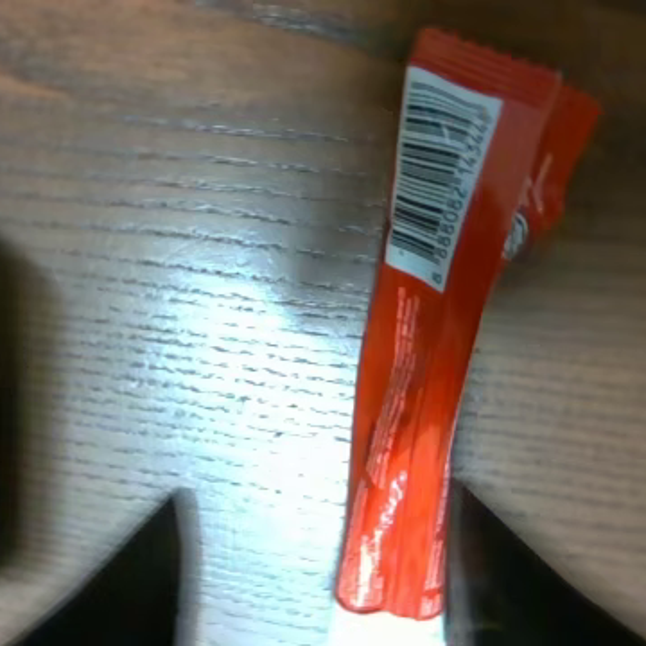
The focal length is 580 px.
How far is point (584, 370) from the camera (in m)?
0.12
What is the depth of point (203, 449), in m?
0.14
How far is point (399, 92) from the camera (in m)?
0.10
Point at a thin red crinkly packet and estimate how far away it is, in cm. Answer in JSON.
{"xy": [483, 99], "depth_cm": 9.0}
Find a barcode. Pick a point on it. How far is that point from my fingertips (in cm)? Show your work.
Where the fingertips would meet: at (304, 534), depth ≈ 9.5 cm
Barcode: at (447, 124), depth ≈ 9.2 cm
Forward = object depth − fingertip depth = 9.2 − 9.5 = -0.3 cm
Right of the fingertips ≈ 2.3 cm
Down from the fingertips ≈ -6.6 cm
Distance = √(forward² + right² + down²) = √((-0.3)² + 2.3² + (-6.6)²) = 7.0 cm
